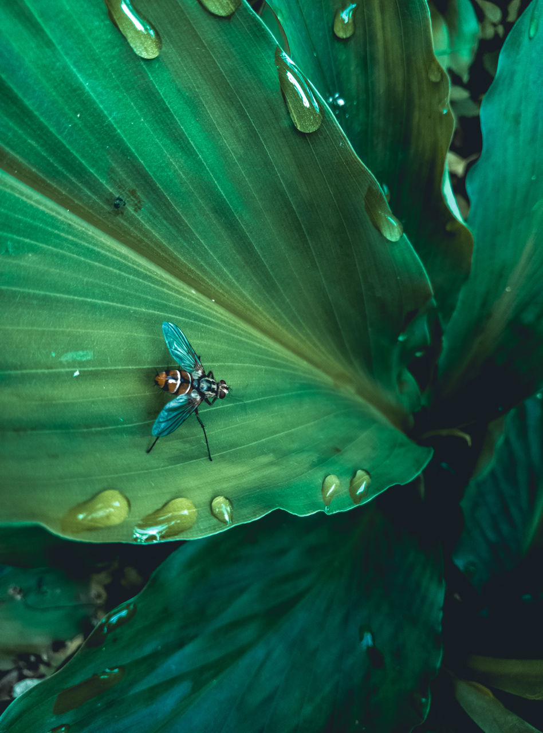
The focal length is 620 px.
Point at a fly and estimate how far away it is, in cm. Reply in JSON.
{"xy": [184, 385], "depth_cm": 7.9}
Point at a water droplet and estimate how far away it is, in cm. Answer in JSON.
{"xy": [298, 94], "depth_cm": 8.1}
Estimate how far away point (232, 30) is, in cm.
7.7
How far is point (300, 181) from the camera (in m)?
0.087
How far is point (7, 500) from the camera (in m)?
0.071
